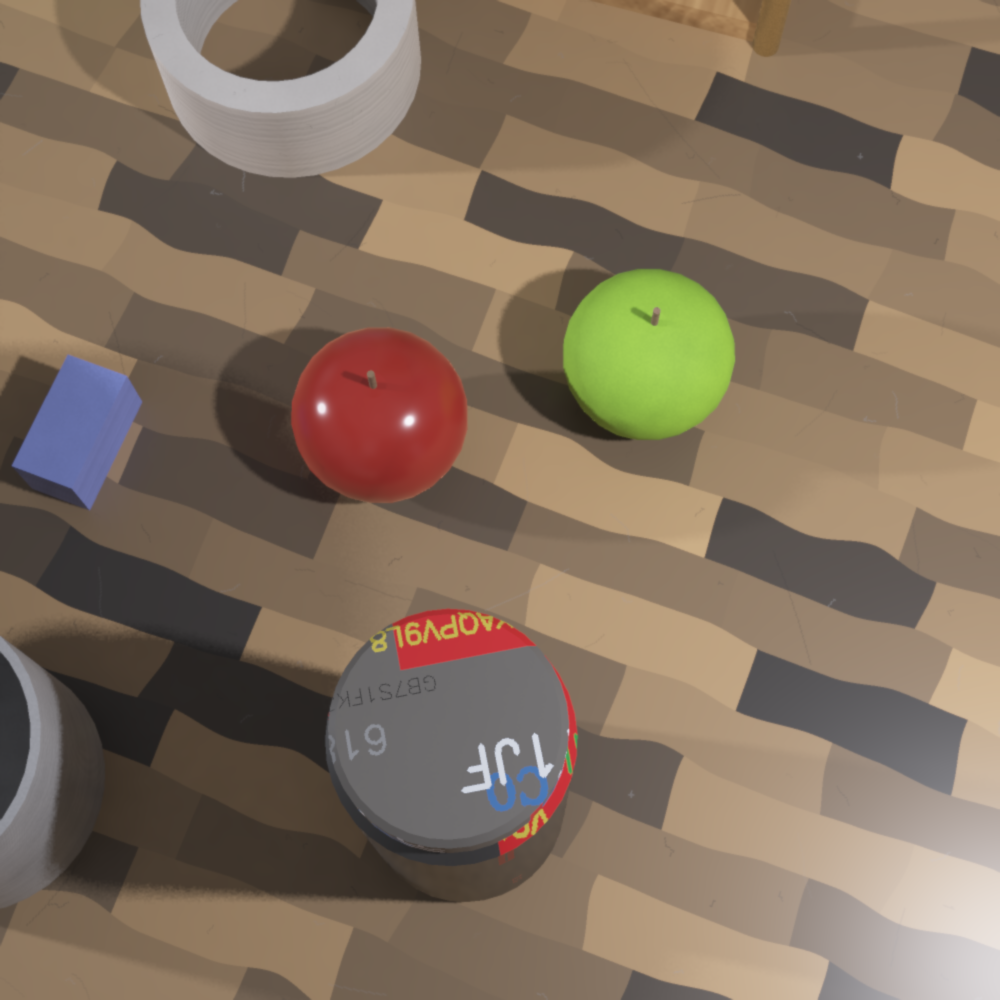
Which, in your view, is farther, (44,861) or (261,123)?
(261,123)

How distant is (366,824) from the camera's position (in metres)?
0.439

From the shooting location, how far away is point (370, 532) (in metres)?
0.604

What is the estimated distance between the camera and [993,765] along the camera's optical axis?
1.889ft

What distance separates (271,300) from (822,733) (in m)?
0.260

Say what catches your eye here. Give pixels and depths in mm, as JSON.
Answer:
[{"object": "block", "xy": [78, 432], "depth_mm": 590}]

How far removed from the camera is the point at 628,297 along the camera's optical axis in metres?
0.572

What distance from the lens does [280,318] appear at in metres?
0.630

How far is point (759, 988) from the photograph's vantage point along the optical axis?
554 millimetres

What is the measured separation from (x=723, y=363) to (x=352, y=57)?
0.178 m

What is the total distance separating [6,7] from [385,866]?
378mm

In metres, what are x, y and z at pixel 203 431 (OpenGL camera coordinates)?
(-0.110, 0.025, -0.617)

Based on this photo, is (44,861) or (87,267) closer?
(44,861)

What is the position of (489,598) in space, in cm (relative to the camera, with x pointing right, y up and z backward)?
(-0.4, -3.5, -59.6)

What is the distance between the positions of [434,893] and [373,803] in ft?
0.427

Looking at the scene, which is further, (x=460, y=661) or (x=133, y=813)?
(x=133, y=813)

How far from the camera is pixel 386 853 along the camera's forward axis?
0.462 m

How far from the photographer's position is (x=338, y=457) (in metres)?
0.564
